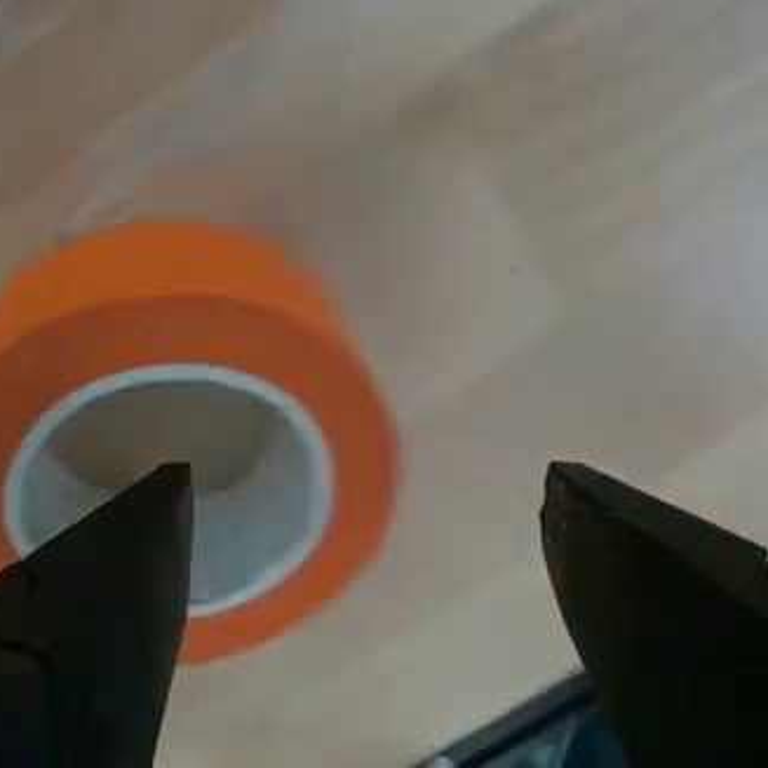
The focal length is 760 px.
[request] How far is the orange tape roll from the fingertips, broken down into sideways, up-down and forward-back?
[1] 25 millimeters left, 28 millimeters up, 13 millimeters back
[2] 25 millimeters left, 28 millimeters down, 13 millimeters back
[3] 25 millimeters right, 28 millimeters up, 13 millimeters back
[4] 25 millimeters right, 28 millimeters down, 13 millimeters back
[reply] 1
